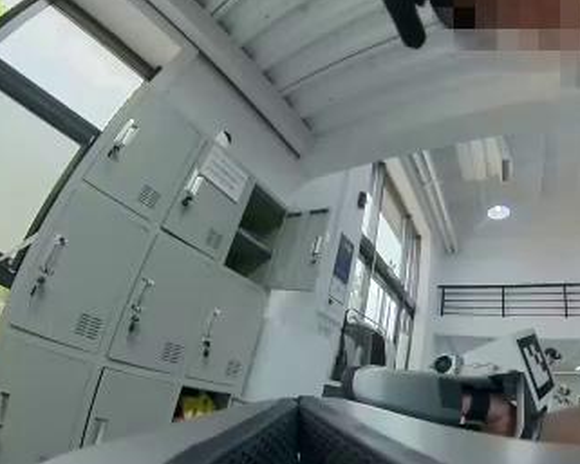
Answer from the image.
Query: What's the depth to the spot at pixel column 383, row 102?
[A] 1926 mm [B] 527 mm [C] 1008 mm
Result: A
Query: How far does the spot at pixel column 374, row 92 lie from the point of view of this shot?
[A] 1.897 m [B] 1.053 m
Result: A
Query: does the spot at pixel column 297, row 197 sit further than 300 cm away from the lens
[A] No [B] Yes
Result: A
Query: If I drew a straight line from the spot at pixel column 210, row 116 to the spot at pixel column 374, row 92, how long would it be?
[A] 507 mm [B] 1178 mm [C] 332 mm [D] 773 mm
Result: B
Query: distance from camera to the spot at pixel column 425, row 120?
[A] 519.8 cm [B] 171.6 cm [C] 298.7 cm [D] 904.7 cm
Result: B
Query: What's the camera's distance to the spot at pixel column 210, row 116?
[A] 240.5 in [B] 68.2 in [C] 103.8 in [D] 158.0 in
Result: B
